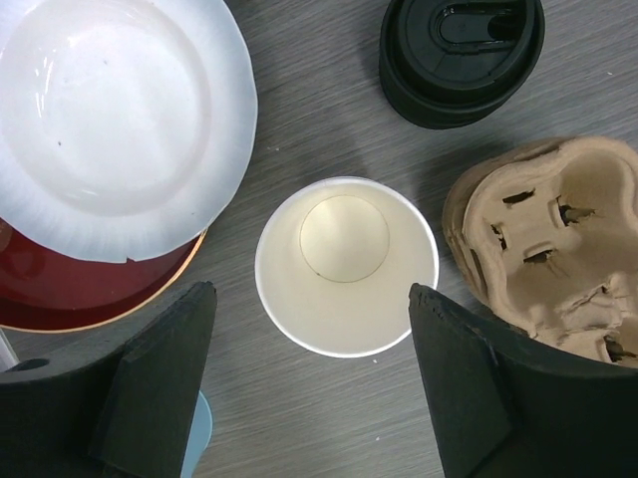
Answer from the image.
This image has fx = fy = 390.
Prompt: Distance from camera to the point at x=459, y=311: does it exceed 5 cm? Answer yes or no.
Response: yes

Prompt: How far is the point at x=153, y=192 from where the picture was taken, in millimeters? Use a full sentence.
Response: The distance between the lens and the point at x=153, y=192 is 283 mm.

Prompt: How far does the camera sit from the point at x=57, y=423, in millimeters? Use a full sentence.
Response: From where the picture was taken, the point at x=57, y=423 is about 57 mm away.

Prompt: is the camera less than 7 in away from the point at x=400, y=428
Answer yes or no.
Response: no

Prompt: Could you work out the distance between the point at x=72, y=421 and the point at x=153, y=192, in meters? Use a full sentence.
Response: The direct distance between the point at x=72, y=421 and the point at x=153, y=192 works out to 0.245 m.

